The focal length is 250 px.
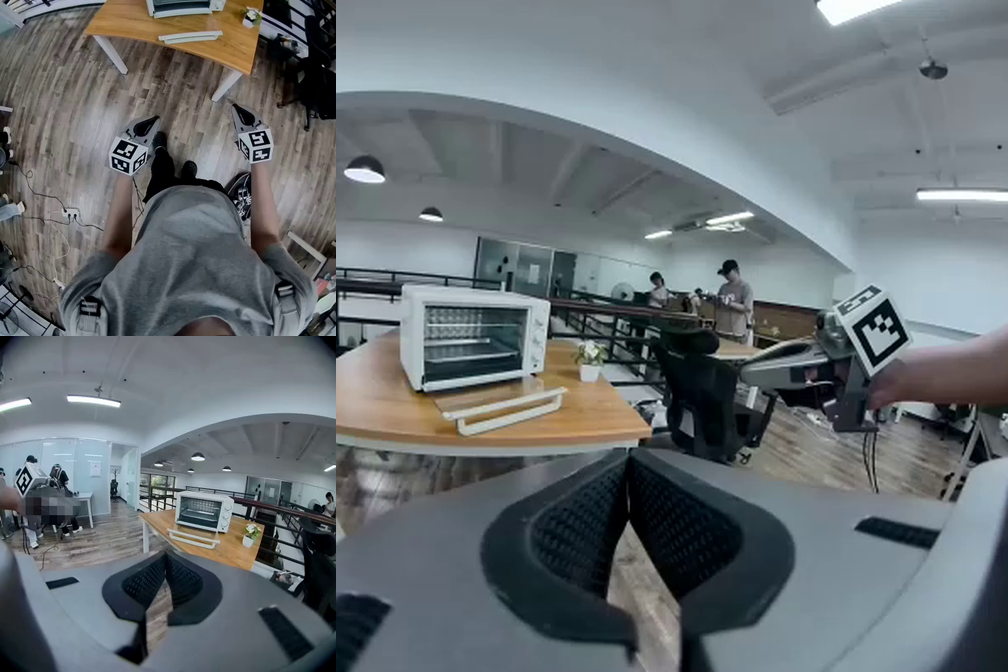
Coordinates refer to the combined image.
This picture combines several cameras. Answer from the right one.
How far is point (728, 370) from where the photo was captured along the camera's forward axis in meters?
1.110

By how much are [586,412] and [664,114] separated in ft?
7.352

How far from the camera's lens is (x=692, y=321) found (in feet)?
7.503

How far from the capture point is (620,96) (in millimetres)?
1414

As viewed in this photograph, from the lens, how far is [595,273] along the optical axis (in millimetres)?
5658

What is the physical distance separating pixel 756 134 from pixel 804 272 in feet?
10.683

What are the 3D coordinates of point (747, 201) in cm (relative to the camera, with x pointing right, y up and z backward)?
(79.4, 133.4, -239.4)

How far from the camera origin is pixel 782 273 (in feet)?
17.297

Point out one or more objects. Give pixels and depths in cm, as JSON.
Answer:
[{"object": "oven", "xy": [473, 334], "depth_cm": 77.4}]

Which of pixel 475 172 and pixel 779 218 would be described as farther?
pixel 475 172

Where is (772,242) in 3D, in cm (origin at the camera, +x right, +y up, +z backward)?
(224.8, 201.3, -536.1)

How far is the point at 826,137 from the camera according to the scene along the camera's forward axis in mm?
2586

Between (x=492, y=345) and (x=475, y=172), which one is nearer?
(x=492, y=345)

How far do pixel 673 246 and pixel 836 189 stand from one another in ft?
12.124

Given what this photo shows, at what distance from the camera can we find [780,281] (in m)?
5.313

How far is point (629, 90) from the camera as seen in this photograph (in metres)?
1.439

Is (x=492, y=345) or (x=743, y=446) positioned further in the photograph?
(x=743, y=446)

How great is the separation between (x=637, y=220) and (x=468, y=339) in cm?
575.1
